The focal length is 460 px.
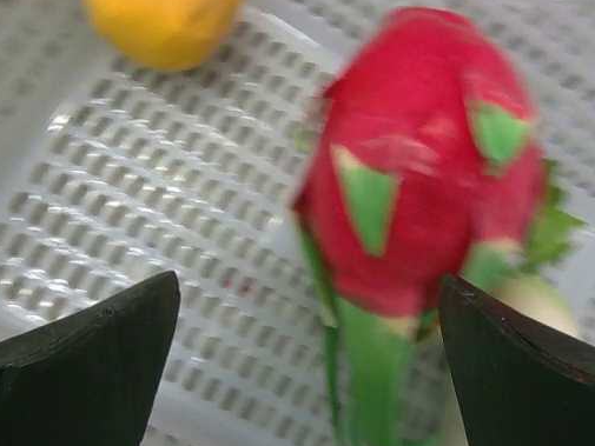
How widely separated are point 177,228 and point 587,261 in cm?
22.0

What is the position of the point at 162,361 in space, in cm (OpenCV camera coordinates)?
(-4.0, 4.1, 13.9)

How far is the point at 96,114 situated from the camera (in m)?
0.225

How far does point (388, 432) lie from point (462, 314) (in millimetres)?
76

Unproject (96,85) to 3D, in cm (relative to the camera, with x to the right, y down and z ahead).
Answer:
(-9.7, -6.6, 22.7)

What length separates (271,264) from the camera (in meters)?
0.229

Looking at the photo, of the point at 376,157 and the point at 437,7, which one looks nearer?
the point at 376,157

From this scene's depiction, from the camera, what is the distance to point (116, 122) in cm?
22.6

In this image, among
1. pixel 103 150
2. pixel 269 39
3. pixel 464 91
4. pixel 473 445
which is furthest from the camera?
pixel 269 39

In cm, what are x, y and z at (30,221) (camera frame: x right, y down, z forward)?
(-12.1, 0.0, 21.4)

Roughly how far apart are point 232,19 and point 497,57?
4.45 inches

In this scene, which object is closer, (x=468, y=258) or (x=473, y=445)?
(x=473, y=445)

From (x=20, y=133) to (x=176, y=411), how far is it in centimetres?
14.6

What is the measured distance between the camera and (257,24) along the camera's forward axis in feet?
0.804

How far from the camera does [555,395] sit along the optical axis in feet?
0.236

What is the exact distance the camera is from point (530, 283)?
0.613 feet

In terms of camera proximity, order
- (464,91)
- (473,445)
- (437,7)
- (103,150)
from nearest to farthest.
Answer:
1. (473,445)
2. (464,91)
3. (437,7)
4. (103,150)

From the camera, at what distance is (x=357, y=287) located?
0.164 meters

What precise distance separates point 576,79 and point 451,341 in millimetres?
140

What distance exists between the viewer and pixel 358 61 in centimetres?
16.9

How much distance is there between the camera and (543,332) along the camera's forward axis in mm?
92

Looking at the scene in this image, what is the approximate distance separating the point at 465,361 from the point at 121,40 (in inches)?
6.96

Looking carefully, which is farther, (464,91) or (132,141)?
(132,141)
